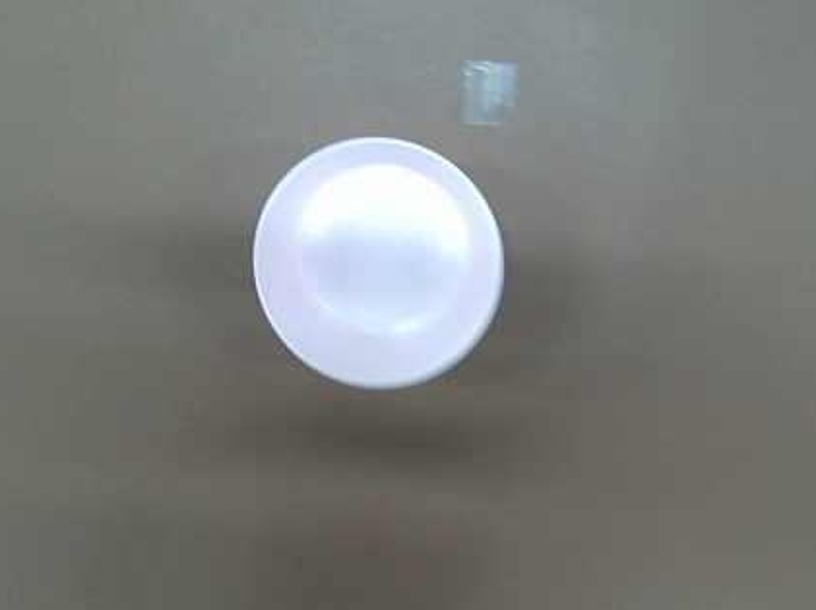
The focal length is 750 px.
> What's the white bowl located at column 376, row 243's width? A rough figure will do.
I'd say 13 cm.
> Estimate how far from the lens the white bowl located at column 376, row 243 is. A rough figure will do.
I'd estimate 40 cm.
